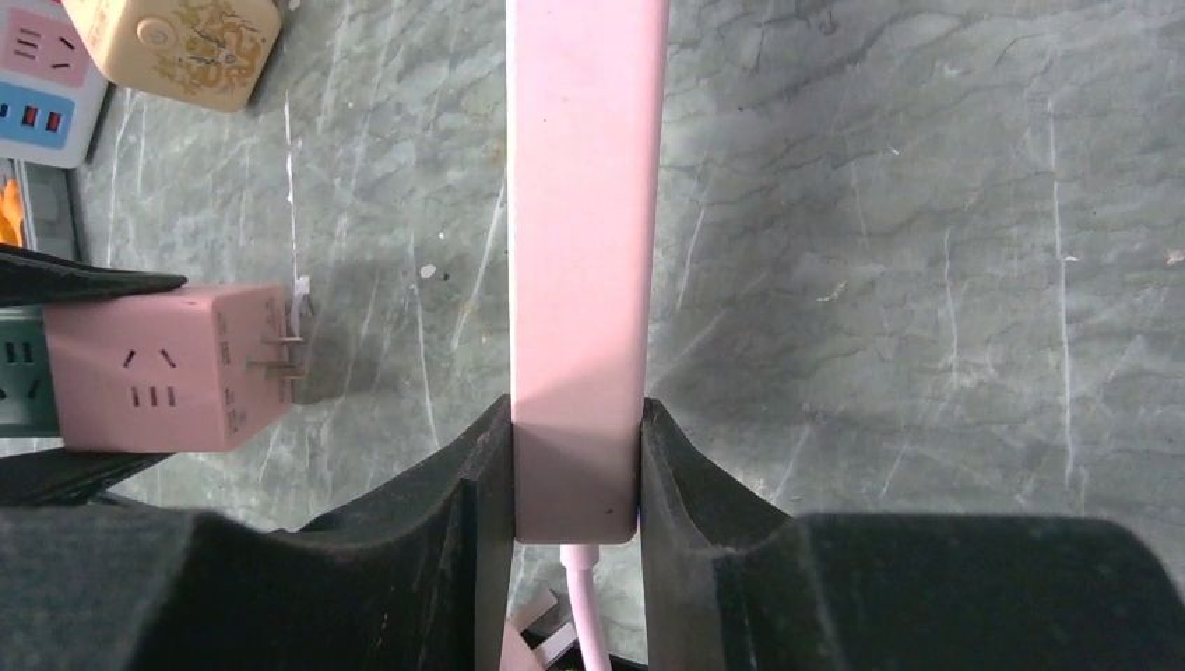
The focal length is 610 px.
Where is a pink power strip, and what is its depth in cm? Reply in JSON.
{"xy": [586, 48], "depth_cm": 10.1}
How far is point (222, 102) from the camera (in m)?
0.28
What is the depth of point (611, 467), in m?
0.13
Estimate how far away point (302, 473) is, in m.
0.29
